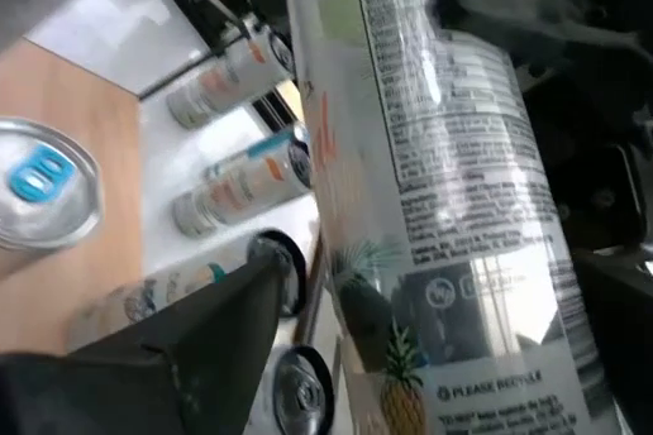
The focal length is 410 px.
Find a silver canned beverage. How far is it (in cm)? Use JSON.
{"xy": [263, 181], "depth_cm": 39.2}
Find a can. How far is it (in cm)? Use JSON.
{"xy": [475, 363], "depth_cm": 7.5}
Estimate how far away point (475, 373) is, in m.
0.07
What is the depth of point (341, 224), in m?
0.09
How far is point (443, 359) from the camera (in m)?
0.08
